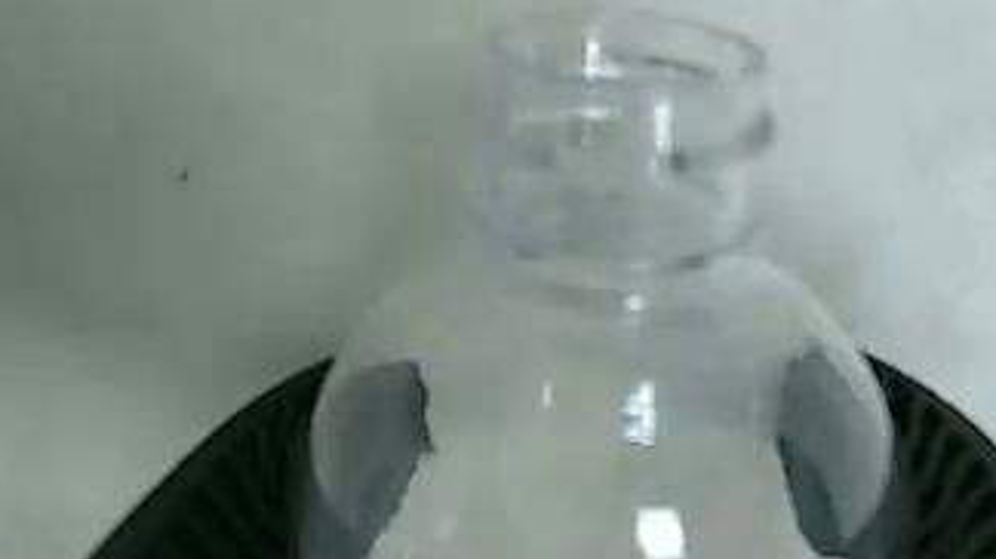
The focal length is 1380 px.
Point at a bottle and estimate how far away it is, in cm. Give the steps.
Pixel: (600, 440)
Endpoints: (318, 496), (883, 496)
Apparent size = 883 - 318 = 565 px
Actual size ≈ 4.7 cm
Depth = focal length · actual size / apparent size = 1380 · 4.7 / 565 = 11.5 cm
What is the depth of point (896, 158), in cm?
11.7
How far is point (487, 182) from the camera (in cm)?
11.8
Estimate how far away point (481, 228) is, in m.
0.120
